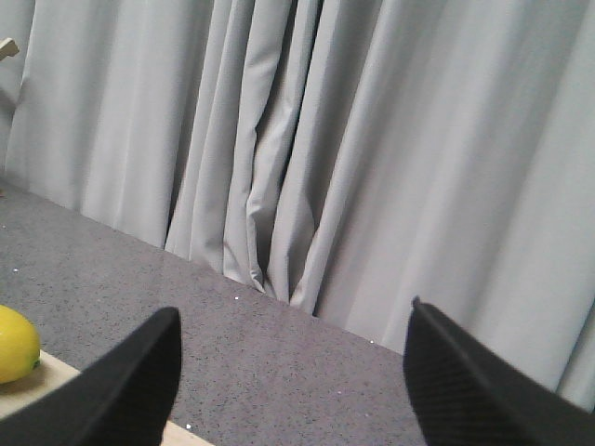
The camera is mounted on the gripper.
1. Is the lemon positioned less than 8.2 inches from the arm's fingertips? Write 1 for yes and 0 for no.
0
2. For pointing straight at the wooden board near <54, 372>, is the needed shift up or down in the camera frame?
down
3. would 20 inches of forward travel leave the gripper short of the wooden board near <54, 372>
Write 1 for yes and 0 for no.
0
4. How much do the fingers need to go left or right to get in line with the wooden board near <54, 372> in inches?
9.1 inches to the left
